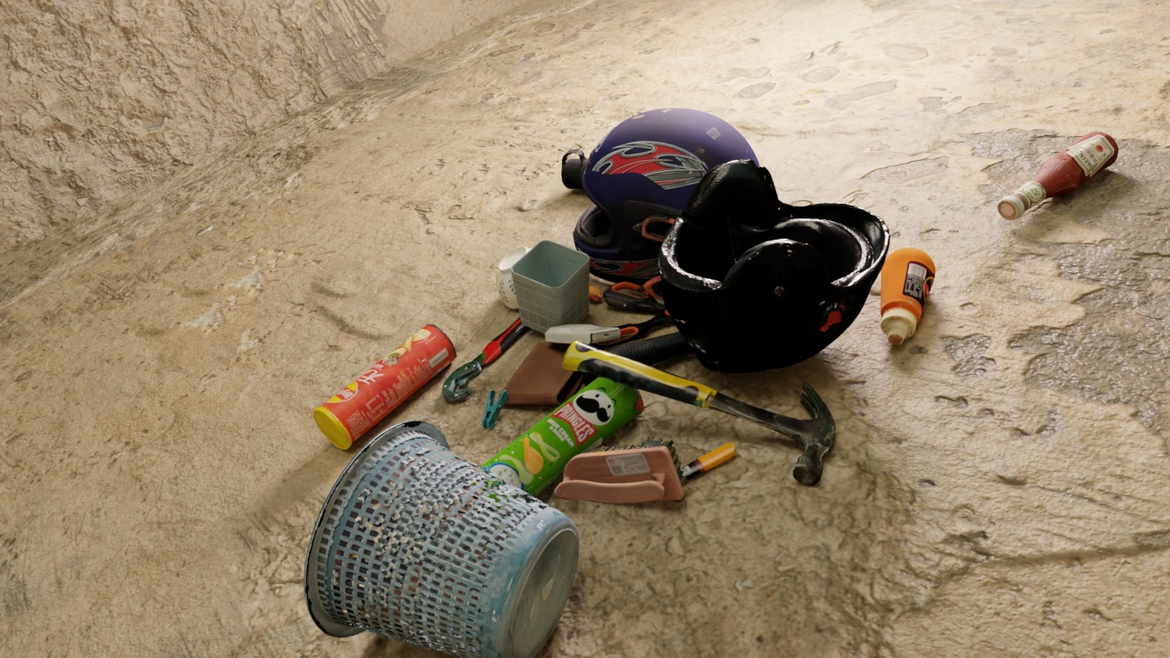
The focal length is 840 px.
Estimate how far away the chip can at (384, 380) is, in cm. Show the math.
Opposite edges: (324, 435), (445, 334)
Physical span across the line of sight ~ 22.7 cm
Span in the image = sqrt((445 - 324)**2 + (435 - 334)**2) = 158 px
Depth = focal length * physical span / span in the image = 840 * 22.7 / 158 = 120.7 cm
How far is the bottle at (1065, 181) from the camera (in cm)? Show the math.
Opposite edges: (1000, 214), (1113, 139)
Physical span across the line of sight ~ 19.2 cm
Span in the image = sqrt((1113 - 1000)**2 + (214 - 139)**2) = 136 px
Depth = focal length * physical span / span in the image = 840 * 19.2 / 136 = 118.6 cm
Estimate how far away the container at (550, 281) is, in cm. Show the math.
Opposite edges: (544, 240), (543, 332)
Physical span across the line of sight ~ 13.6 cm
Span in the image = sqrt((544 - 543)**2 + (332 - 240)**2) = 92 px
Depth = focal length * physical span / span in the image = 840 * 13.6 / 92 = 124.2 cm
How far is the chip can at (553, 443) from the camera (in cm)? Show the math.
Opposite edges: (507, 483), (630, 387)
Physical span across the line of sight ~ 18.6 cm
Span in the image = sqrt((630 - 507)**2 + (483 - 387)**2) = 156 px
Depth = focal length * physical span / span in the image = 840 * 18.6 / 156 = 100.2 cm
